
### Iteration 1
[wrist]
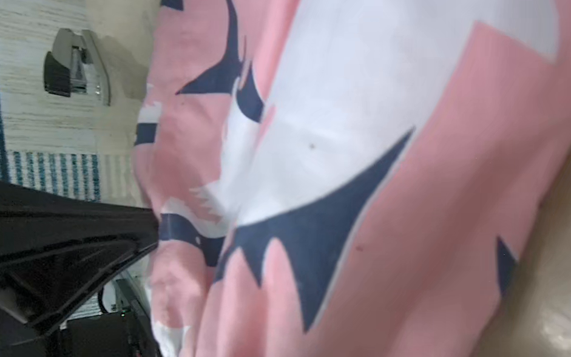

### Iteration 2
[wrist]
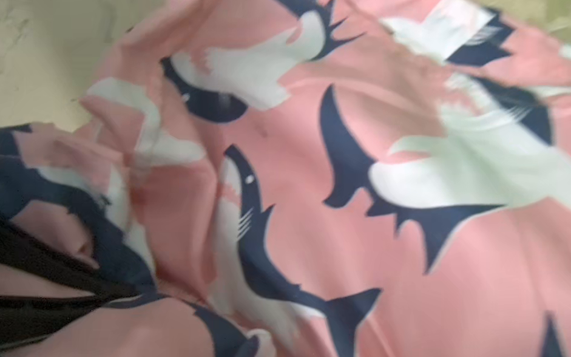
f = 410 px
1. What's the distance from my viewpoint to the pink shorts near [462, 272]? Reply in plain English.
In camera coordinates, the pink shorts near [462, 272] have a depth of 155 millimeters.
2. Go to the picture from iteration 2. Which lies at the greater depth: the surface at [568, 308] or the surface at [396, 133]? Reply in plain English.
Checking the surface at [568, 308] against the surface at [396, 133], the farther from the camera turns out to be the surface at [396, 133].
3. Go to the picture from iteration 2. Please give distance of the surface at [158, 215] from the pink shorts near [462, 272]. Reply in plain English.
From the surface at [158, 215] to the pink shorts near [462, 272] it is 153 millimeters.
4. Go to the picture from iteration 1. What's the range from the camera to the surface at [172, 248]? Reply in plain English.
The image puts the surface at [172, 248] at a depth of 194 millimeters.
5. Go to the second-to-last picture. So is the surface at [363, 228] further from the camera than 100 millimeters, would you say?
No
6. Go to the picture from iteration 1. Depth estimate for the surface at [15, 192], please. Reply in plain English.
Seen from the camera, the surface at [15, 192] lies at a depth of 210 millimeters.
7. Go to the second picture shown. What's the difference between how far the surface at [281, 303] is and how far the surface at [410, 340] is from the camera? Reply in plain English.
The front-to-back separation from the surface at [410, 340] back to the surface at [281, 303] is 29 millimeters.
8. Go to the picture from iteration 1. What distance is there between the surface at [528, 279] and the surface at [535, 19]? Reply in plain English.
The actual distance between the surface at [528, 279] and the surface at [535, 19] is close to 58 millimeters.
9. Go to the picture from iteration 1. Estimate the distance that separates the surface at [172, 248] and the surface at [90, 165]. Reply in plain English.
The surface at [90, 165] lies at a distance from the surface at [172, 248] of about 625 millimeters.
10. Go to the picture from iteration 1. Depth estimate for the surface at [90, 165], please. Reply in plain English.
The surface at [90, 165] appears at a camera distance of 762 millimeters.
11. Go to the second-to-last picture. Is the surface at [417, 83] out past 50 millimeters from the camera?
Yes
